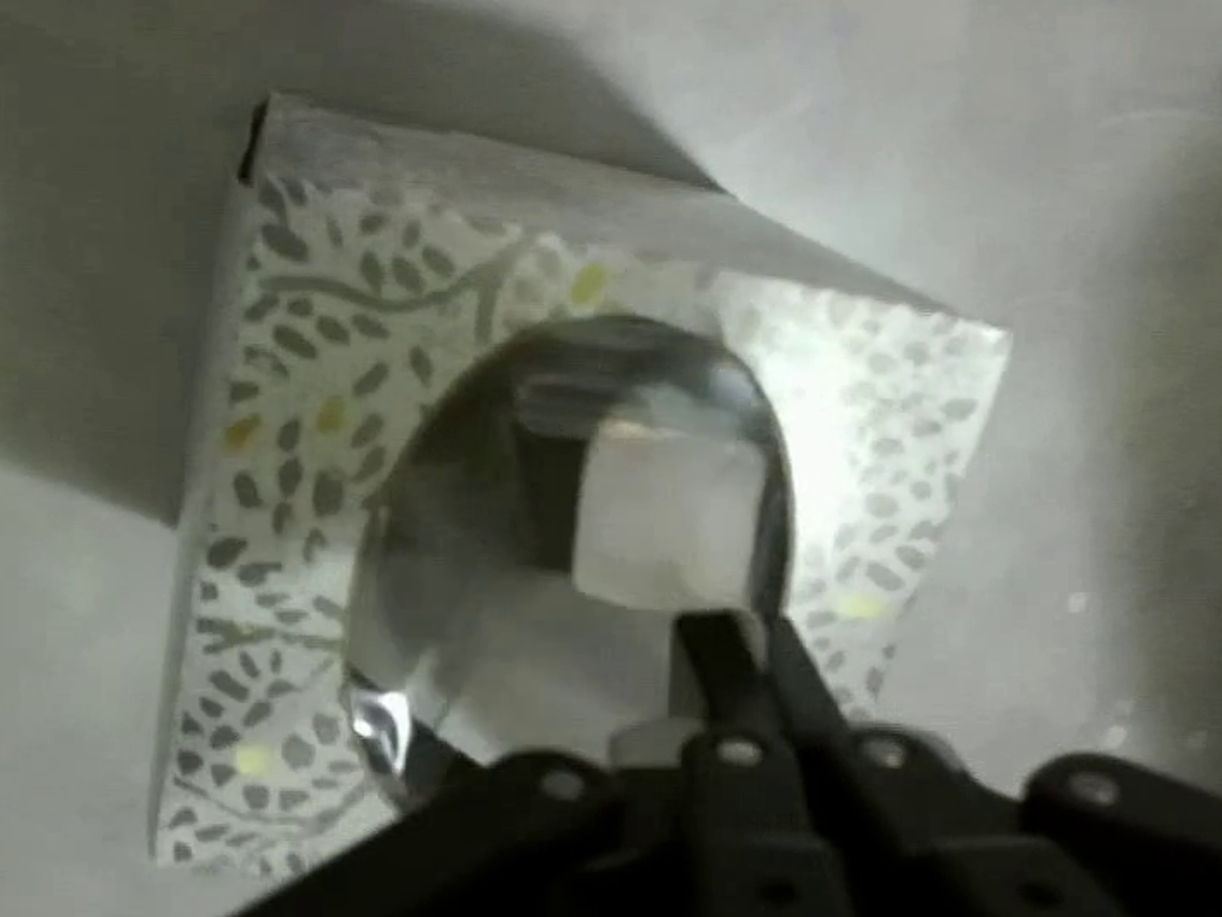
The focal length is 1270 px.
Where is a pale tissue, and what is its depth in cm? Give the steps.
Pixel: (668, 518)
Edge pixels: (656, 611), (679, 431)
Apparent span = √((679 - 656)² + (611 - 431)²) = 181 px
Real span ≈ 2.4 cm
Depth = focal length · real span / apparent span = 1270 · 2.4 / 181 = 16.8 cm
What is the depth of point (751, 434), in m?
0.174
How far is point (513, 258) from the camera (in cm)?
16.5
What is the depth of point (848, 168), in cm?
30.0
